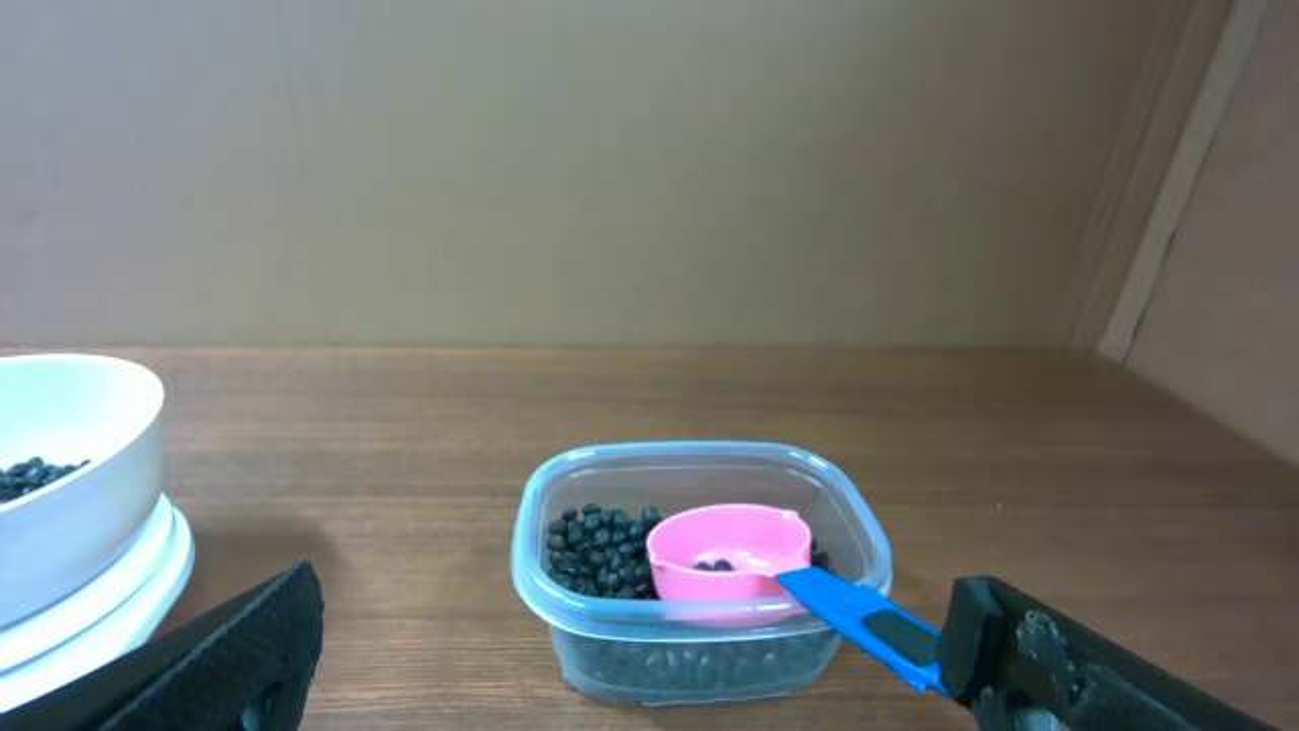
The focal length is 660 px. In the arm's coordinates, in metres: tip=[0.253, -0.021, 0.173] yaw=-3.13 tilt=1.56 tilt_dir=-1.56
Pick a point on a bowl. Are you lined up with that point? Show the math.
Bowl: at (72, 478)
Where the gripper would land if lowered vertically: below the picture
Offset right in the picture ≈ -0.219 m
Offset up in the picture ≈ 0.138 m
Picture right, in the arm's axes = (cos(yaw), sin(yaw)) = (cos(-3.13), sin(-3.13)) = (-1.000, -0.012)
Picture up, in the arm's axes = (-sin(yaw), cos(yaw)) = (0.012, -1.000)
Move = offset right · picture right + offset up · picture up = -0.219 · (-1.000, -0.012) + 0.138 · (0.012, -1.000) = (0.221, -0.135) m
Target = tip + move = (0.253, -0.021) + (0.221, -0.135) = (0.474, -0.156) m
Distance to move = √(0.221² + (-0.135)²) = 0.259 m
Lined up (within 0.02 m)? 0.259 ≥ 0.02, so no
